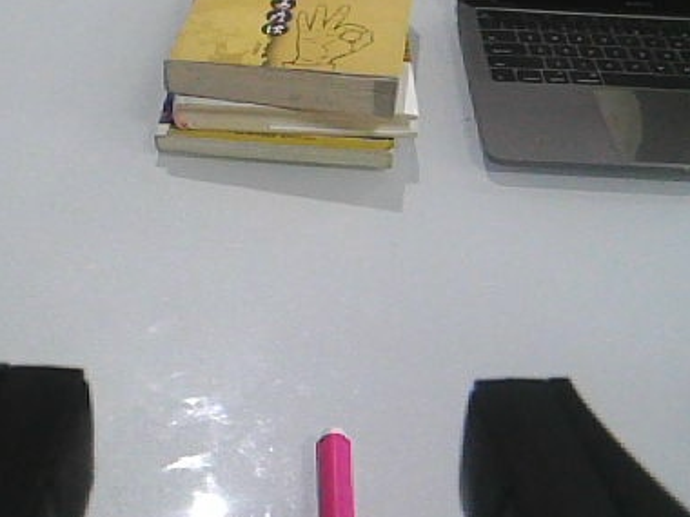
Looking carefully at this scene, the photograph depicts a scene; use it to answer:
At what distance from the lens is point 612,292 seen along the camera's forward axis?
51.2 centimetres

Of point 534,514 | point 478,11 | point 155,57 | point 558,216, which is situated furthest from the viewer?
point 478,11

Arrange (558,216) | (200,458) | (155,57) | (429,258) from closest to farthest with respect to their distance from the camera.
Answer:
(200,458) < (429,258) < (558,216) < (155,57)

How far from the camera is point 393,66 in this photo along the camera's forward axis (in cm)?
53.7

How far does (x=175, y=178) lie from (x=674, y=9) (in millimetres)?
441

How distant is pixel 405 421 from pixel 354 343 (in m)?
0.05

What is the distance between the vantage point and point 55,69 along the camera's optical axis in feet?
2.06

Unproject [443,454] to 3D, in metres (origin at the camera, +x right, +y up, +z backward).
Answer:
(0.046, -0.091, -0.424)

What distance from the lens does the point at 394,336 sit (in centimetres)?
47.5

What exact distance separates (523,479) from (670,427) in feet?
1.28

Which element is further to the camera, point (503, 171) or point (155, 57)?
point (155, 57)

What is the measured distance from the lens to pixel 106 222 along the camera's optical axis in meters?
0.52

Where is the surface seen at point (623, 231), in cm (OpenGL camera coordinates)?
(16.7, 1.7, -55.1)

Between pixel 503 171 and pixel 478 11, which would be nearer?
pixel 503 171

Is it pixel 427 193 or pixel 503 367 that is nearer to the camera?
pixel 503 367

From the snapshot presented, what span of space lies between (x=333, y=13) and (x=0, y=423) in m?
0.52

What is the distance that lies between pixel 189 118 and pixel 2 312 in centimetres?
17.3

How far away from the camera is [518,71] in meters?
0.66

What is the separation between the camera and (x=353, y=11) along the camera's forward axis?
23.05 inches

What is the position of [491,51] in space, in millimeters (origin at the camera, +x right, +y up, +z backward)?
(109, 155, -673)

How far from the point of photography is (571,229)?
549 millimetres

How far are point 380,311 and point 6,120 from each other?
0.951 feet

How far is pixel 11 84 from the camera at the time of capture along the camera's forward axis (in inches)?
24.08
